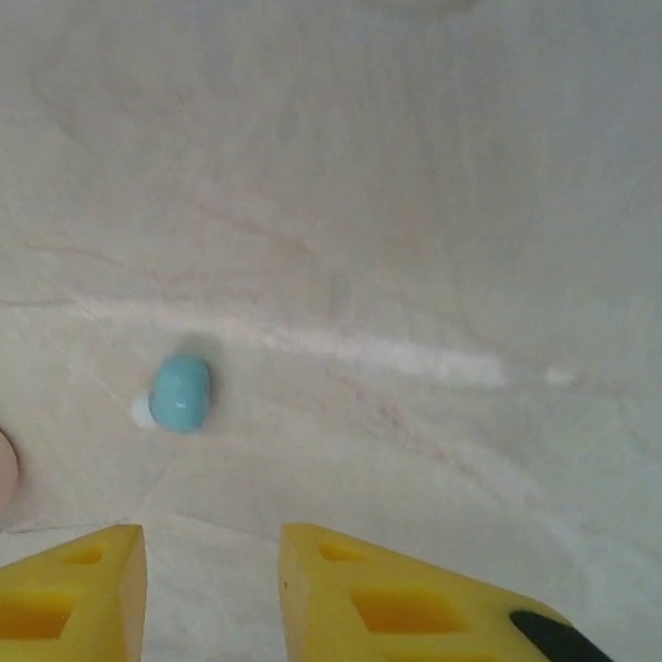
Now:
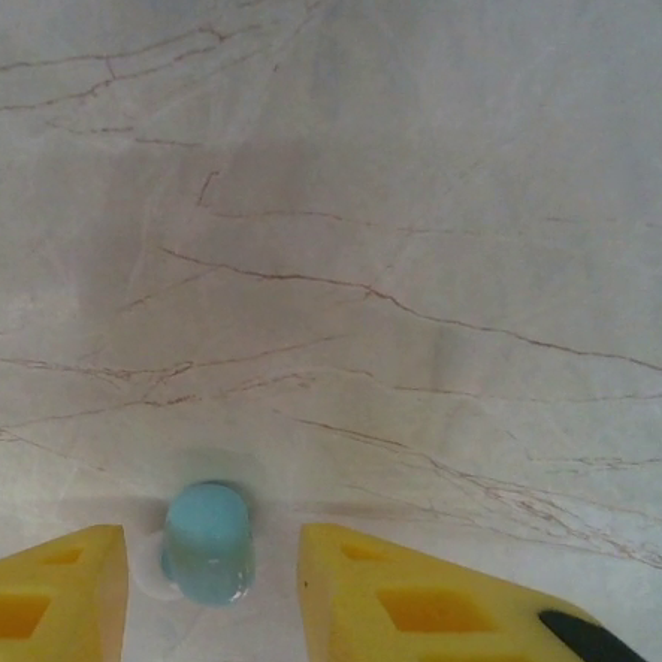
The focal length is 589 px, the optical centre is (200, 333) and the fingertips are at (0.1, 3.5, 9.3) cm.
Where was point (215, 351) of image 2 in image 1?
[209, 266]
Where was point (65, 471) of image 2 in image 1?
[104, 337]
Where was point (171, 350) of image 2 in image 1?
[183, 263]
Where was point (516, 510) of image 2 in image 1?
[374, 413]
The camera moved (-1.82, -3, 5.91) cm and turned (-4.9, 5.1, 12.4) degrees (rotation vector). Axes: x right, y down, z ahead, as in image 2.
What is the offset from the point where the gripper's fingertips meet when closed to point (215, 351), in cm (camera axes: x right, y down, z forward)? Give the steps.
Same point in image 1: (209, 266)
Lens distortion: small
Without the rotation = (209, 266) rotated by (4.9, -5.1, -12.4) degrees = (136, 220)
Shift in y = 220 - 351 = -131 px
Pixels from centre = 220 - 333 = -113 px
Depth = (focal length * move down - pixels from centre * move ahead) / shift = (589 * (-3) - (-113) * 5.91) / (-131) = (-1767 - (-667.83)) / (-131) = -1099.17 / (-131) = 8.4 cm
Right of the camera = (x - centre x) * depth / focal length = (215 - 200) * 8.4 / 589 = 0.2 cm
Down from the camera = (y - centre y) * depth / focal length = (351 - 333) * 8.4 / 589 = 0.3 cm
Offset = (right, down, depth) - fingertips = (0.2, 0.3, 8.4) - (0.1, 3.5, 9.3) = (0.1, -3.2, -0.9) cm
Would the fingertips close on that exact spot? no
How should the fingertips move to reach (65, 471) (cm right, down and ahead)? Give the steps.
Same point in image 1: (104, 337)
Lens distortion: small
Without the rotation = (104, 337) rotated by (4.9, -5.1, -12.4) degrees = (47, 313)
Shift in y = 313 - 471 = -158 px
Pixels from centre = 313 - 333 = -20 px
Depth = (focal length * move down - pixels from centre * move ahead) / shift = (589 * (-3) - (-20) * 5.91) / (-158) = (-1767 - (-118.2)) / (-158) = -1648.8 / (-158) = 10.4 cm
Right of the camera = (x - centre x) * depth / focal length = (65 - 200) * 10.4 / 589 = -2.4 cm
Down from the camera = (y - centre y) * depth / focal length = (471 - 333) * 10.4 / 589 = 2.4 cm
Offset = (right, down, depth) - fingertips = (-2.4, 2.4, 10.4) - (0.1, 3.5, 9.3) = (-2.5, -1.1, 1.1) cm
Would the fingertips close on that exact spot? maybe
